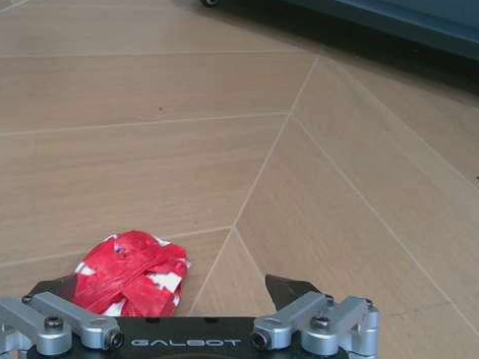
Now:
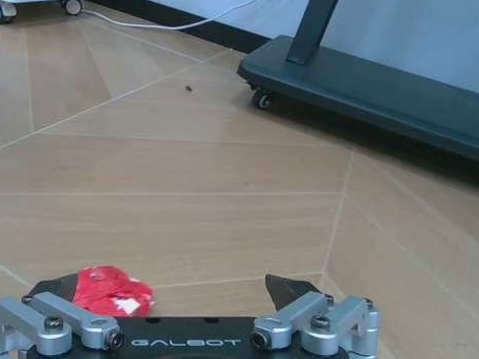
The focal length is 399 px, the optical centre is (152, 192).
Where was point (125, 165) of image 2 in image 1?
[2, 94]
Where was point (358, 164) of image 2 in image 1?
[320, 71]
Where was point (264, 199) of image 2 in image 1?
[181, 128]
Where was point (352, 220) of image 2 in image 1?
[293, 148]
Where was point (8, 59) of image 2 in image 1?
out of view
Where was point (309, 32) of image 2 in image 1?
out of view
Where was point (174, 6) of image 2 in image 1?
out of view
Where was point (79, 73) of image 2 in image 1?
out of view
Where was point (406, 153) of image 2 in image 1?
[387, 53]
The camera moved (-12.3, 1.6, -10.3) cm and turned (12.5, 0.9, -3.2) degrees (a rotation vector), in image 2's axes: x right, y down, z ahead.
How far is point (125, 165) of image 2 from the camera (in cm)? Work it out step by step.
Same point in image 1: (2, 94)
Lens distortion: small
With the camera's turn undone = (2, 94) rotated by (-12.5, -0.9, 3.2) degrees = (3, 175)
Parallax in x = 3 - 125 = -122 px
Pixels from centre = 3 - 152 = -149 px
Depth = (focal length * move right - pixels from centre * move ahead) / parallax = (399 * (-12.3) - (-149) * (-10.3)) / (-122) = (-4907.7 - 1534.7) / (-122) = -6442.4 / (-122) = 52.8 cm
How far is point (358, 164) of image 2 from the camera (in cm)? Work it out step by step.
Same point in image 1: (320, 71)
Lens distortion: small
With the camera's turn undone = (320, 71) rotated by (-12.5, -0.9, 3.2) degrees = (310, 171)
Parallax in x = 310 - 358 = -48 px
Pixels from centre = 310 - 152 = 158 px
Depth = (focal length * move right - pixels from centre * move ahead) / parallax = (399 * (-12.3) - 158 * (-10.3)) / (-48) = (-4907.7 - (-1627.4)) / (-48) = -3280.3 / (-48) = 68.3 cm
